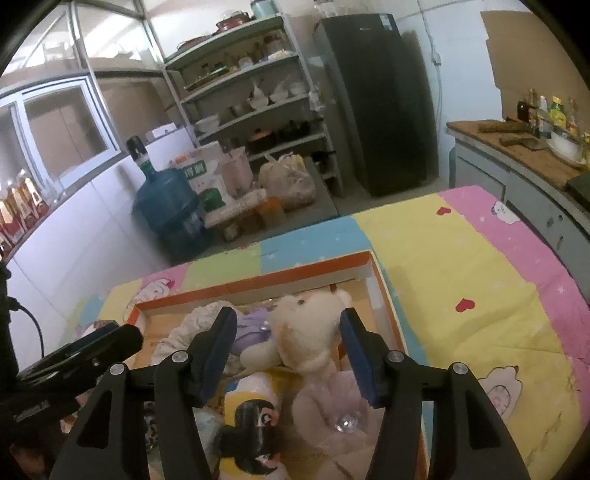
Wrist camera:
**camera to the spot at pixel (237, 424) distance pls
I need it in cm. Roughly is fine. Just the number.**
11

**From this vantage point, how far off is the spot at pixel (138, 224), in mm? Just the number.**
835

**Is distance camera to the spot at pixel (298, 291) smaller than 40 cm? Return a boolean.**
true

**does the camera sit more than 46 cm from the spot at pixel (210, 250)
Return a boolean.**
true

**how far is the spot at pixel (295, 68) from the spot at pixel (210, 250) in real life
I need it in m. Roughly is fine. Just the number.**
1.63

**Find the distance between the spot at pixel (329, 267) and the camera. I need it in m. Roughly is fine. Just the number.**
0.20

